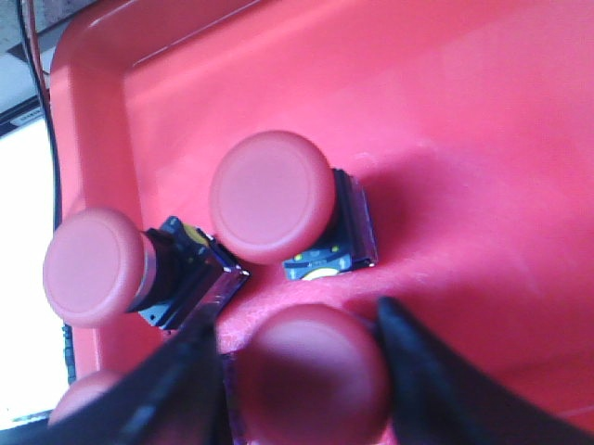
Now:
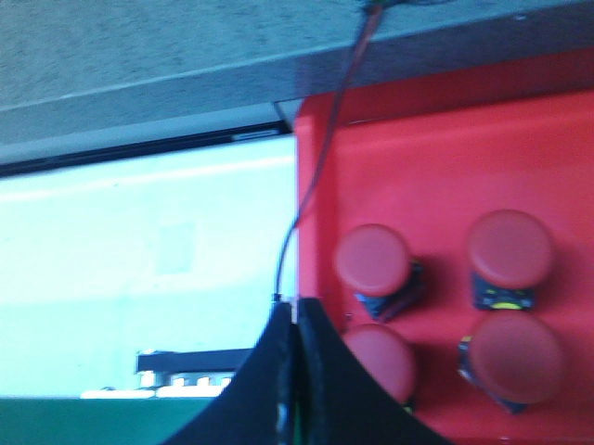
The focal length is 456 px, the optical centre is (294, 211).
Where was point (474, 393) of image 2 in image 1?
hidden
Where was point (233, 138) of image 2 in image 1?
[14, 123]
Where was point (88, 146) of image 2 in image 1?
out of view
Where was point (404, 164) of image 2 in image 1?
[207, 100]
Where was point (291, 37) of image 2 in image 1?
out of view
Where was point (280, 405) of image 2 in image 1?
on the gripper
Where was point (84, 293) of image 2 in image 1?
out of view
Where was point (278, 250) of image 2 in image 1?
hidden
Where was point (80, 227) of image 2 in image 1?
out of view
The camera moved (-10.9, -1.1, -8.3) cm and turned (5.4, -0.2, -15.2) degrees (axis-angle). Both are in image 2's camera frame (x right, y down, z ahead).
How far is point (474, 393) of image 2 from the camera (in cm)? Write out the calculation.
Match in image 1: hidden, so can't triangulate
Estimated depth ≈ 25.8 cm
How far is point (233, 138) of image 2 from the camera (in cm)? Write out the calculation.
Match in image 1: (14, 123)
Lens distortion: small
With the camera's turn undone = (14, 123) rotated by (-5.4, 0.2, 15.2) degrees = (48, 98)
Parallax in x = 48 - 233 = -185 px
Pixels from centre = 48 - 294 = -246 px
Depth = (focal length * move right - pixels from centre * move ahead) / parallax = (456 * (-10.9) - (-246) * (-8.3)) / (-185) = (-4970.4 - 2041.8) / (-185) = -7012.2 / (-185) = 37.9 cm
